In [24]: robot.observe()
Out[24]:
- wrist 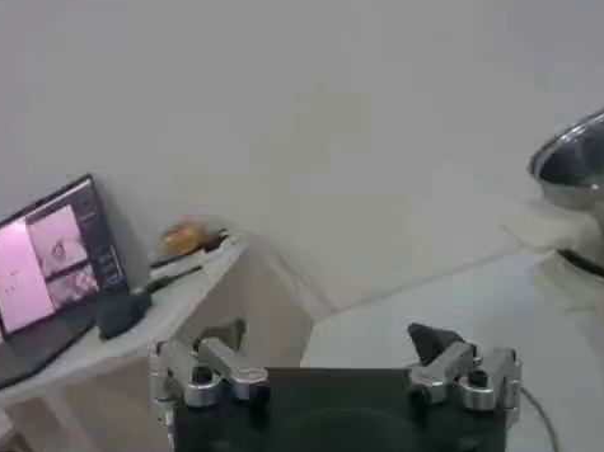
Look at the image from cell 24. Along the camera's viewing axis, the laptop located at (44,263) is 0.883 m out.
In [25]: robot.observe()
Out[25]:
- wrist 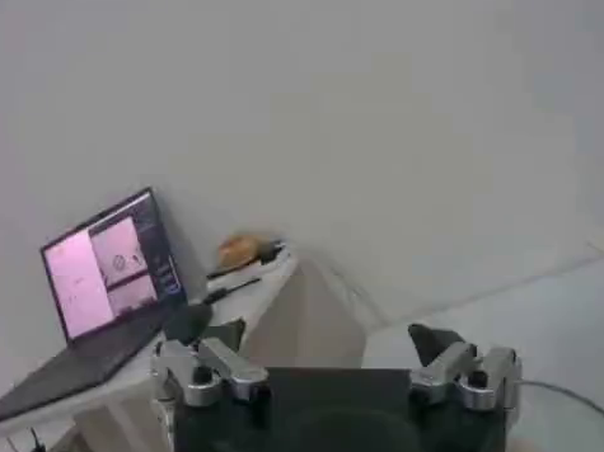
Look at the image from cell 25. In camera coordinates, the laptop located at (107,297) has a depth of 0.922 m.
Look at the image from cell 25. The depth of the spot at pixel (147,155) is 0.863 m.
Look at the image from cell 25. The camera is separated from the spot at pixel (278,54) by 0.724 m.
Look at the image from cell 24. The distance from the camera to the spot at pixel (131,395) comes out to 1.000 m.
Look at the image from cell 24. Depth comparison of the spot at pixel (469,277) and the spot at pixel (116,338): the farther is the spot at pixel (469,277).
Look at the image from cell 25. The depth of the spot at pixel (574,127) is 0.622 m.
